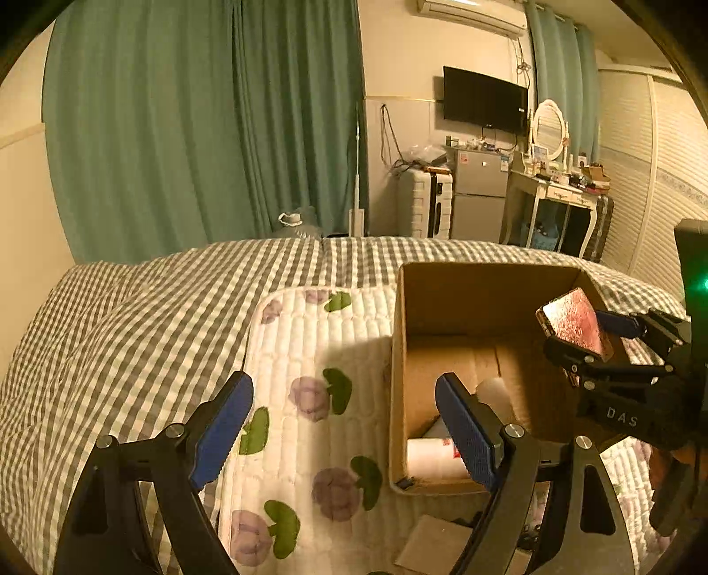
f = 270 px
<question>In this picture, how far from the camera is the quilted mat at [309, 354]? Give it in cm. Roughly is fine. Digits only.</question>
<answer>29</answer>
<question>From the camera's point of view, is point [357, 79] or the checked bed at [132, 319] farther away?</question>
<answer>point [357, 79]</answer>
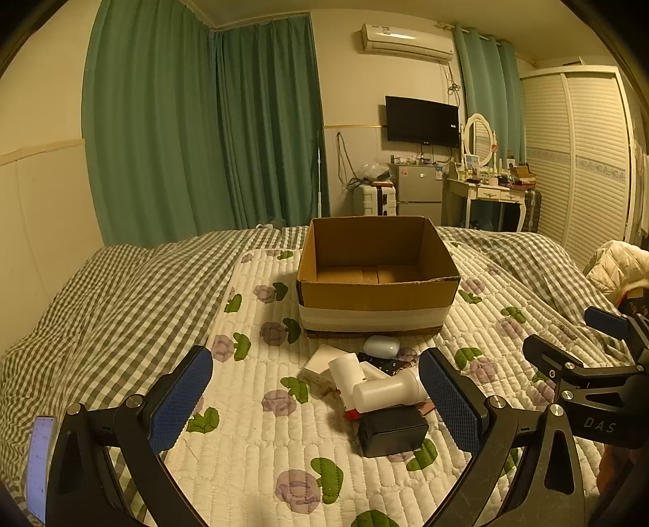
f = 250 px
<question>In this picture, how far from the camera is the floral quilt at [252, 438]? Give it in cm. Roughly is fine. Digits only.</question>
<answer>22</answer>
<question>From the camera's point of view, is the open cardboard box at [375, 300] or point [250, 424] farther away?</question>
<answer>open cardboard box at [375, 300]</answer>
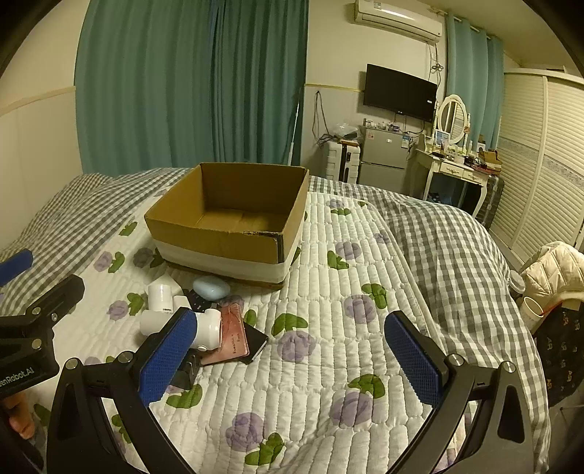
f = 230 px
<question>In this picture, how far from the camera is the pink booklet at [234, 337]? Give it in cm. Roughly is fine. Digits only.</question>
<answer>24</answer>
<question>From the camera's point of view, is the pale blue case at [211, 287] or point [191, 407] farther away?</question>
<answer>pale blue case at [211, 287]</answer>
